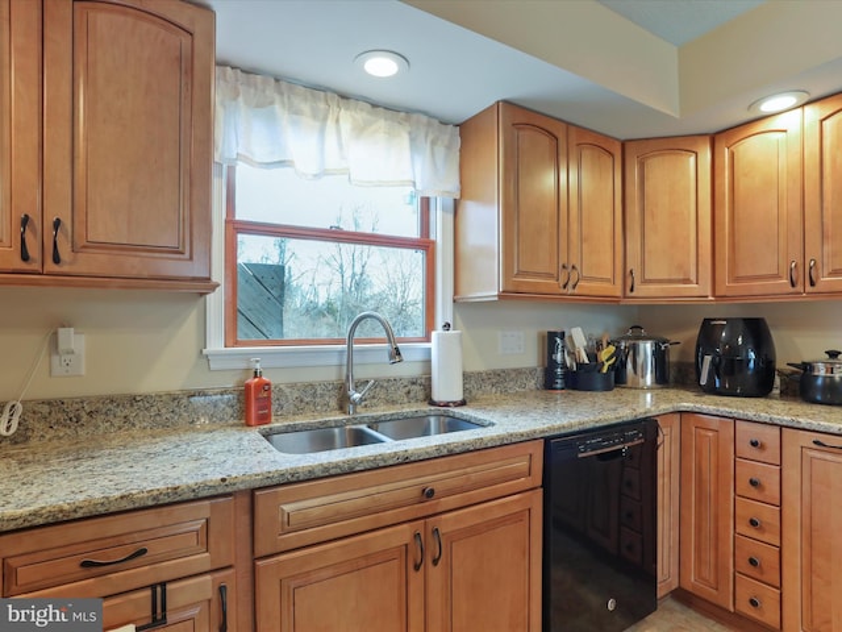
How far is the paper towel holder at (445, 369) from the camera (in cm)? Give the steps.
Endpoints: (447, 321), (447, 406)
True span ~ 35.8 cm
Span in the image = 406 - 321 = 85 px
Focal length ~ 460 px
Distance = focal length * true span / span in the image = 460 * 35.8 / 85 = 193.7 cm
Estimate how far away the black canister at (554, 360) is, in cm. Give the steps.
Endpoints: (555, 330), (555, 390)
True span ~ 30.4 cm
Span in the image = 390 - 330 = 60 px
Distance = focal length * true span / span in the image = 460 * 30.4 / 60 = 233.1 cm
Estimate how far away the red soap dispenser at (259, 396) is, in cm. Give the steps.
Endpoints: (257, 358), (257, 426)
True span ~ 23.5 cm
Span in the image = 426 - 358 = 68 px
Distance = focal length * true span / span in the image = 460 * 23.5 / 68 = 159.0 cm
